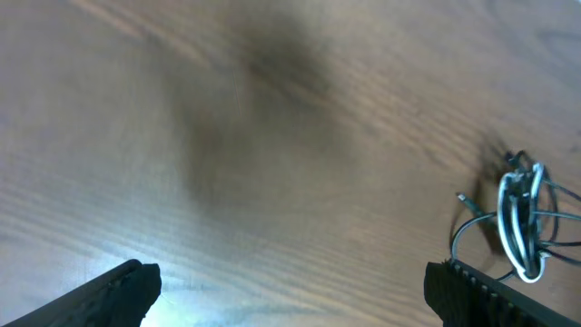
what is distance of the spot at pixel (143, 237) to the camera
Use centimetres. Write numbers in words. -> twenty-four centimetres
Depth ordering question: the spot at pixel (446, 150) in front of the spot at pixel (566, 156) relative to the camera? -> yep
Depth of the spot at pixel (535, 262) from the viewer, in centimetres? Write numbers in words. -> thirty centimetres
